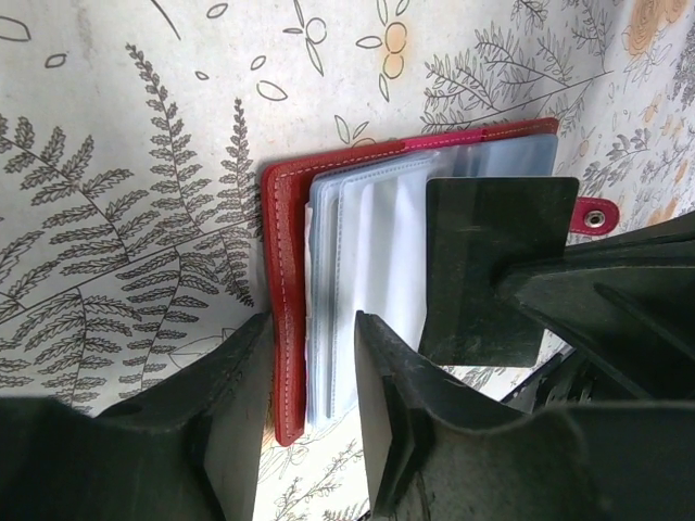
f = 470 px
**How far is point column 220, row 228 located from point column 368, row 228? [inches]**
Just about 2.0 inches.

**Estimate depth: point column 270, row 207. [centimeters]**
It's 13.2 centimeters away.

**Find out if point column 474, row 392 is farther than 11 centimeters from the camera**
No

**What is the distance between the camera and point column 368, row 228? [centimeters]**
Around 15.5 centimeters.

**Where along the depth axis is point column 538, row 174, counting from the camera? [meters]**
Estimated at 0.224 meters.

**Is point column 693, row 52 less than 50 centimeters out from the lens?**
Yes

